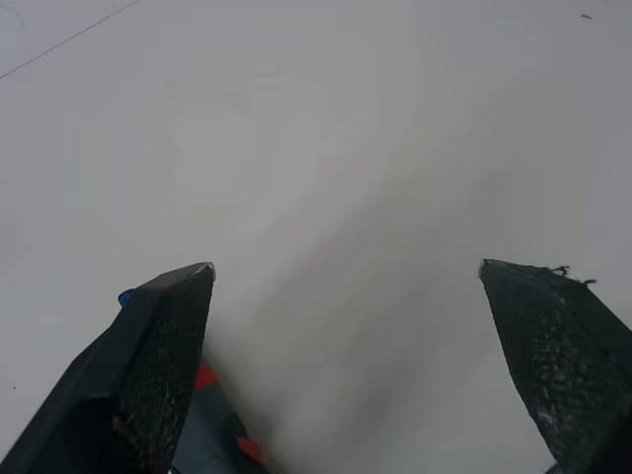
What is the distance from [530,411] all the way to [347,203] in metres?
0.146

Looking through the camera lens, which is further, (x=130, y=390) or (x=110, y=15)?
(x=110, y=15)

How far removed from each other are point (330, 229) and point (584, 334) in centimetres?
14.9

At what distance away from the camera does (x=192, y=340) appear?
0.280ft

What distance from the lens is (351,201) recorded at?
213mm

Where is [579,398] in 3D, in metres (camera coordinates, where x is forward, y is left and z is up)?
(0.064, -0.044, -0.027)

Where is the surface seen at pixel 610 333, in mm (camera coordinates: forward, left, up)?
(63, -48, -15)

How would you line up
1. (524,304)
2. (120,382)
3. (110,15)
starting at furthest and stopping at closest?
(110,15), (524,304), (120,382)

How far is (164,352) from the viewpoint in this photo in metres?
0.069

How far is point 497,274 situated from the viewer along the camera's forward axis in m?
0.094

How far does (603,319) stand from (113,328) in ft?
0.272

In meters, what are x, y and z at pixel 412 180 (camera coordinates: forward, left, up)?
(0.214, -0.053, 0.032)

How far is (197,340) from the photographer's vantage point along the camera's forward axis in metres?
0.090

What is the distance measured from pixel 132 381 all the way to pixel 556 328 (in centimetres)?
7.3

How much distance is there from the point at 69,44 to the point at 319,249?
9.82 inches

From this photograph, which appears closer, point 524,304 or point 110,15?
point 524,304

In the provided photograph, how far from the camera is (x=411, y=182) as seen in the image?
0.214 meters

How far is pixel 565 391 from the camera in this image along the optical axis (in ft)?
0.221

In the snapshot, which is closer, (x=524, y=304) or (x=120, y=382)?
(x=120, y=382)

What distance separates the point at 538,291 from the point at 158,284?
7.5 centimetres

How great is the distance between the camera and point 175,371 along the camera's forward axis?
74mm

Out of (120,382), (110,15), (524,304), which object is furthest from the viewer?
(110,15)

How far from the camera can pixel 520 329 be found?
0.082 m
